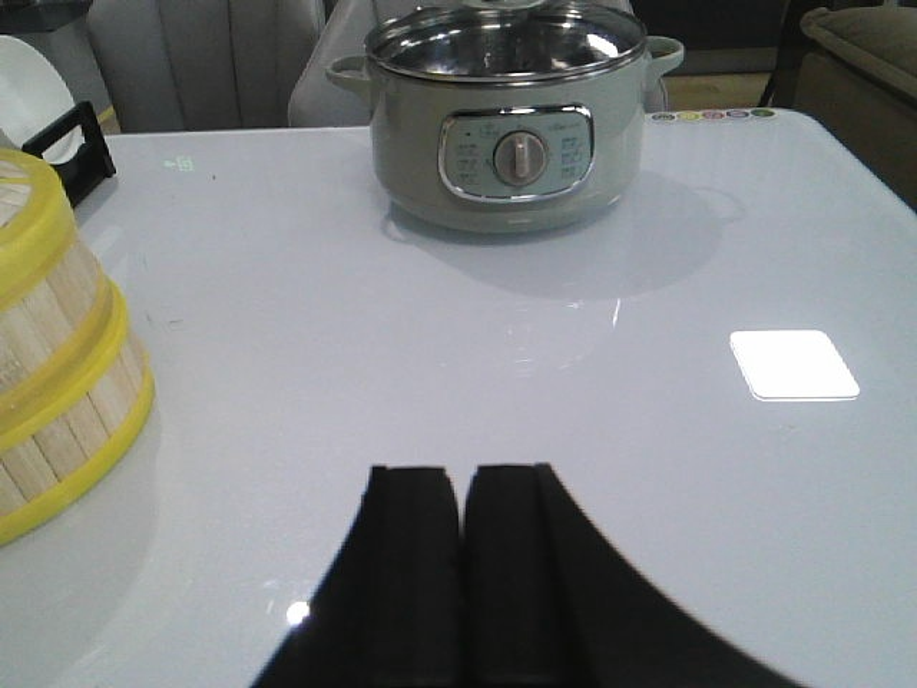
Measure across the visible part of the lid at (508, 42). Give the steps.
Real size ≈ 23.2 cm
Opposite edges: (367, 51), (644, 35)
Apparent size = √((644 − 367)² + (51 − 35)²) = 277 px
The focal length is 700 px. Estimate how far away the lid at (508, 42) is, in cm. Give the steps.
Depth = focal length × real size ÷ apparent size = 700 × 23.2 ÷ 277 = 58.6 cm
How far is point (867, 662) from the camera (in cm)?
30.4
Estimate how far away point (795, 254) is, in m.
0.571
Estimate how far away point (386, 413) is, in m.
0.439
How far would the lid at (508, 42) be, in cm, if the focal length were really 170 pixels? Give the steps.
Depth = focal length × real size ÷ apparent size = 170 × 23.2 ÷ 277 = 14.2 cm
